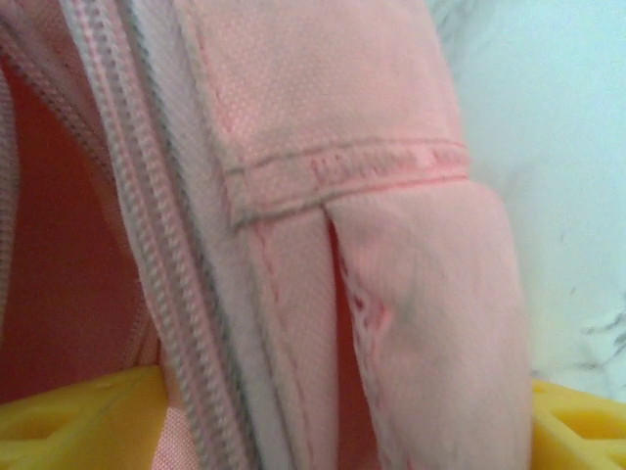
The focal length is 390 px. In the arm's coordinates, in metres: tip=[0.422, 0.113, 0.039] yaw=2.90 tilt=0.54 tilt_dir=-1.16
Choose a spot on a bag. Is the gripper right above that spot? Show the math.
Bag: at (248, 198)
Where the gripper would land: (314, 384)
Gap right in the picture ≈ 0.003 m
Gap up in the picture ≈ 0.042 m
Picture right, in the arm's axes = (cos(yaw), sin(yaw)) = (cos(2.90), sin(2.90)) = (-0.971, 0.239)
Picture up, in the arm's axes = (-sin(yaw), cos(yaw)) = (-0.239, -0.971)
Move = gap right × picture right + gap up × picture up = 0.003 × (-0.971, 0.239) + 0.042 × (-0.239, -0.971) = (-0.013, -0.040) m
Goal = tip + move = (0.422, 0.113) + (-0.013, -0.040) = (0.409, 0.073) m
Distance to move = √((-0.013)² + (-0.040)²) = 0.042 m
Lined up (within 0.02 m)? 0.042 ≥ 0.02, so no
